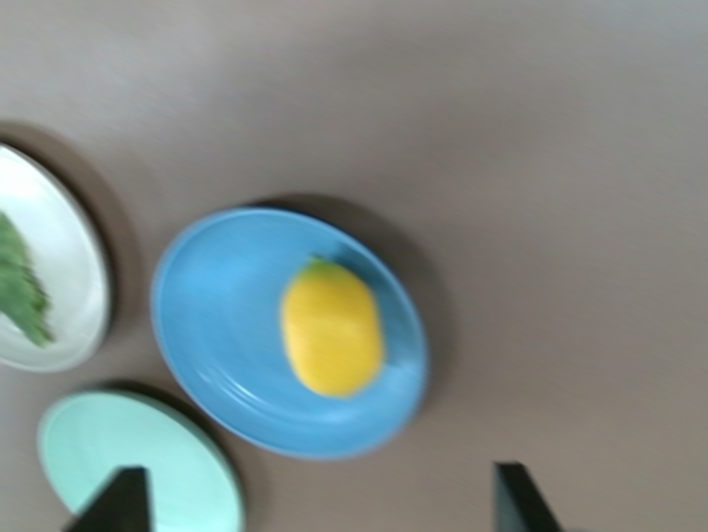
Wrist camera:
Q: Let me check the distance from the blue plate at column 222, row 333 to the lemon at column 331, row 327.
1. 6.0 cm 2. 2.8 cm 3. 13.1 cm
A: 3
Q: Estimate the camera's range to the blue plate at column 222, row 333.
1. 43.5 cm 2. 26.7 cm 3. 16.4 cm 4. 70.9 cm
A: 1
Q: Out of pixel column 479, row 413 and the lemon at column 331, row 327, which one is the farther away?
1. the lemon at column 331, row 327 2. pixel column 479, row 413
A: 2
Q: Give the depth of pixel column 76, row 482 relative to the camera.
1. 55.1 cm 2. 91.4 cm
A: 1
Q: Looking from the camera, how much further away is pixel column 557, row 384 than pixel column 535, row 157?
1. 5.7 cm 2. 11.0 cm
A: 1
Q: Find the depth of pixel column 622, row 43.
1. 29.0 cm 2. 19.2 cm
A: 1
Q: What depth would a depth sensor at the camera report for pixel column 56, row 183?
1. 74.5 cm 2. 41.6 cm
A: 2
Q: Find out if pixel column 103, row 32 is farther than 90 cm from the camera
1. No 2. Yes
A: 1
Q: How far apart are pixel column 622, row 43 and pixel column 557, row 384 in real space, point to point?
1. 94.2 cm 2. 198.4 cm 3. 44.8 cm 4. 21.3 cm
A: 4
